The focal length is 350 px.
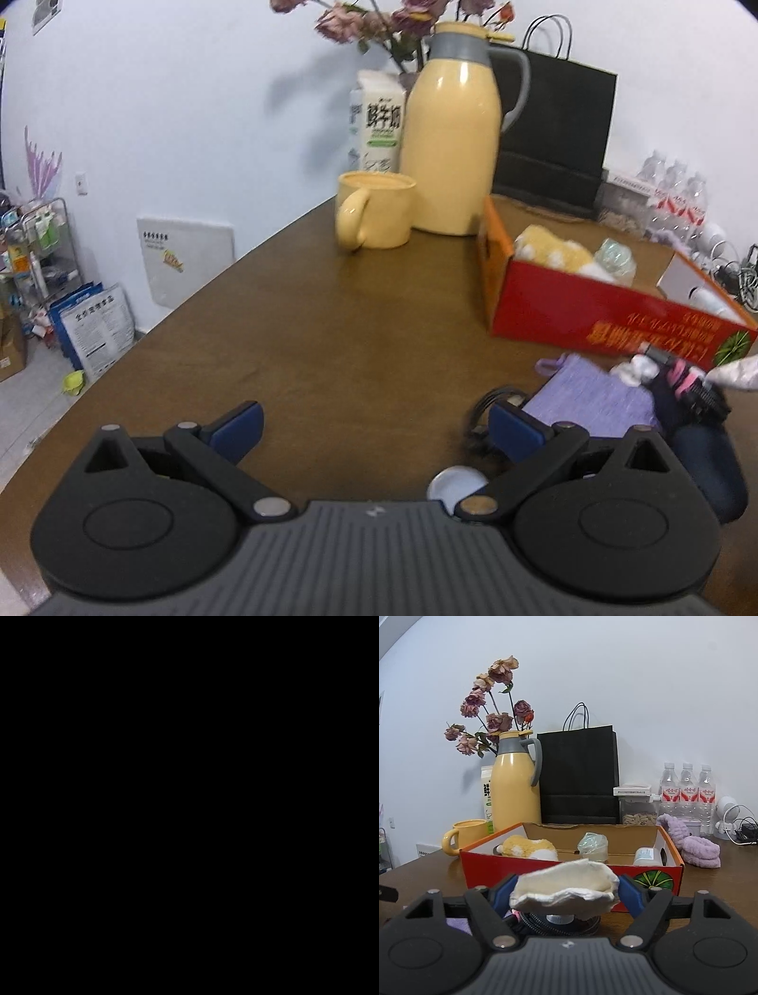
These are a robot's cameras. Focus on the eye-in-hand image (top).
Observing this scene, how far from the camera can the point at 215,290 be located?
12.21 inches

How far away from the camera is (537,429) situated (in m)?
0.102

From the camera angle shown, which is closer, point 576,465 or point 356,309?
point 576,465

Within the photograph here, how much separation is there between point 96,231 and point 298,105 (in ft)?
3.346

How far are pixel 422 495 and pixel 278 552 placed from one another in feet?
0.432

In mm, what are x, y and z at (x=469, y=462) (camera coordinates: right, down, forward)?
(51, 80, 179)

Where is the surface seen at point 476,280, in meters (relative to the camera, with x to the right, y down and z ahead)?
(0.108, -0.039, 0.371)

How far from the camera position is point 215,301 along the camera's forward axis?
0.971 ft

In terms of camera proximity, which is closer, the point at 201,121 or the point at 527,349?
the point at 527,349

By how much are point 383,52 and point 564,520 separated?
0.781 metres

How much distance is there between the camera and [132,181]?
35.07 inches

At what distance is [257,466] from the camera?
166 mm

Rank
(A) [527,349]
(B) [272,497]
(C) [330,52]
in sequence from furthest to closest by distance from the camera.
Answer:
(C) [330,52] → (A) [527,349] → (B) [272,497]

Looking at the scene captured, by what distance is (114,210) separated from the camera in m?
0.970

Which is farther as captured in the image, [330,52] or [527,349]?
[330,52]

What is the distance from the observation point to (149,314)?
118.3cm

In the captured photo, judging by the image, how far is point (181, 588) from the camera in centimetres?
3.4

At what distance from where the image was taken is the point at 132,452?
0.069 metres

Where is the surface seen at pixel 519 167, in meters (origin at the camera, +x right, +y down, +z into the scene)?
(0.249, -0.259, 0.539)

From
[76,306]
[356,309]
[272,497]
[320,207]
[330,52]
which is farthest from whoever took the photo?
[76,306]

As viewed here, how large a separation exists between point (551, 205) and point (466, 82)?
278 millimetres

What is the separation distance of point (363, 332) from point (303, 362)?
57 millimetres

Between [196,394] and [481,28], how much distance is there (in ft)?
1.734
